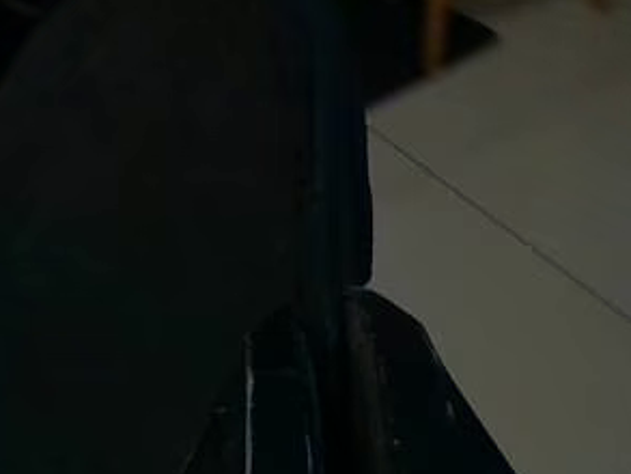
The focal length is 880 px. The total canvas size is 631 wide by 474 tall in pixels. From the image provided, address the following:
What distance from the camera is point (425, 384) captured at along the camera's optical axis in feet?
0.268

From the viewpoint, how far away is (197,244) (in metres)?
0.126

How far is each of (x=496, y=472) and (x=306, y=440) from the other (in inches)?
0.64

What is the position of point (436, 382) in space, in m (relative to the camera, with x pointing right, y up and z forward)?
(0.011, -0.013, 0.083)

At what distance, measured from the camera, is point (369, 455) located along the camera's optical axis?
0.250 ft

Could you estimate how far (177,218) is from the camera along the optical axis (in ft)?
0.432

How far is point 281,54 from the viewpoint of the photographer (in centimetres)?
12.0

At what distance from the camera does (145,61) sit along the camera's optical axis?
142 mm

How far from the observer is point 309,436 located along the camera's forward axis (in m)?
0.078

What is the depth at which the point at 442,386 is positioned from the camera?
0.270ft

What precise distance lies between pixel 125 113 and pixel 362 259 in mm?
58

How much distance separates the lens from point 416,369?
83mm

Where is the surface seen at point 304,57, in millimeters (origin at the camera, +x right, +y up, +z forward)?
(-2, 24, 114)

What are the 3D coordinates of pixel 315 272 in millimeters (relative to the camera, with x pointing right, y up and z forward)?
(0, -4, 101)
